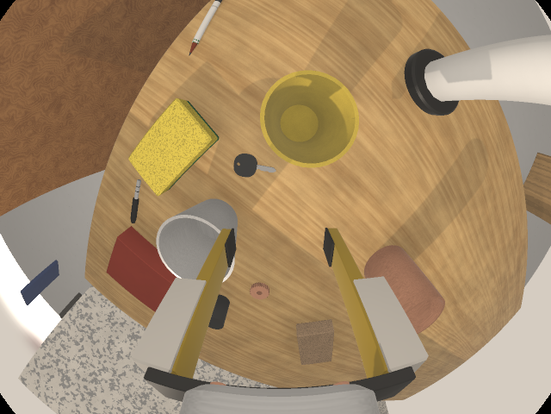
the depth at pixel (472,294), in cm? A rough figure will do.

32cm

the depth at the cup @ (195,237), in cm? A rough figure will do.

25cm

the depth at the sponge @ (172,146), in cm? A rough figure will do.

20cm

